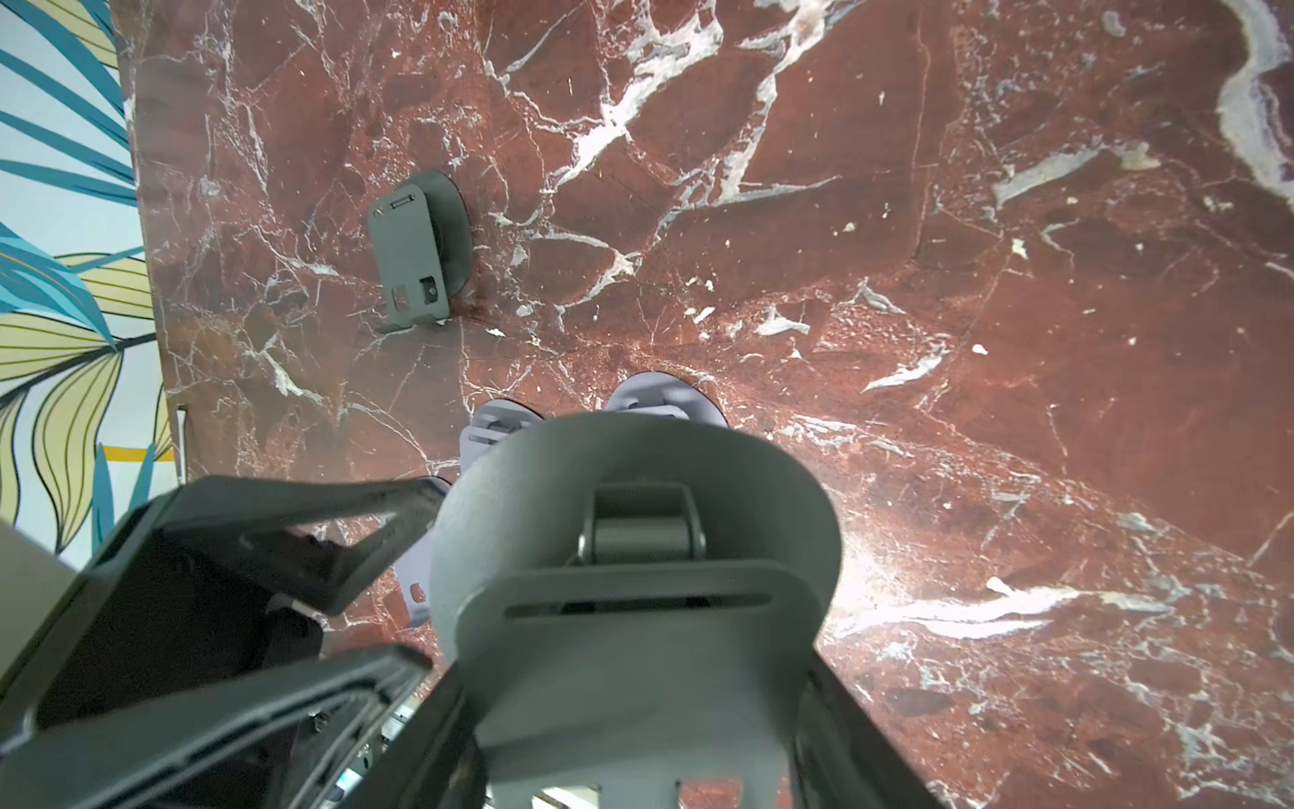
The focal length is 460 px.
A gripper closing on the lone stand needs an opening of about 2.7 inches.
Measured from the camera, the lone stand is 11.8 inches away.
